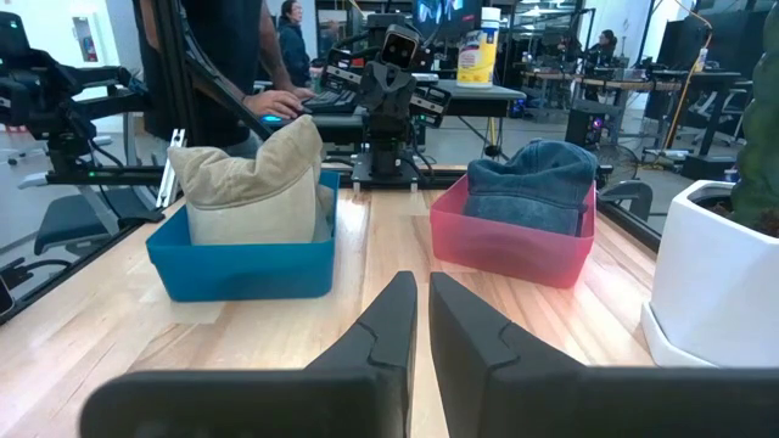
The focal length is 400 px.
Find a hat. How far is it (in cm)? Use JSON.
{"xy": [528, 192], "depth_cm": 49.7}
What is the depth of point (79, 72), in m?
0.740
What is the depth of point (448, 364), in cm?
8.6
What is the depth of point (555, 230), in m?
0.460
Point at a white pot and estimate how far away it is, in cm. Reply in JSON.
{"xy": [710, 316], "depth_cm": 28.7}
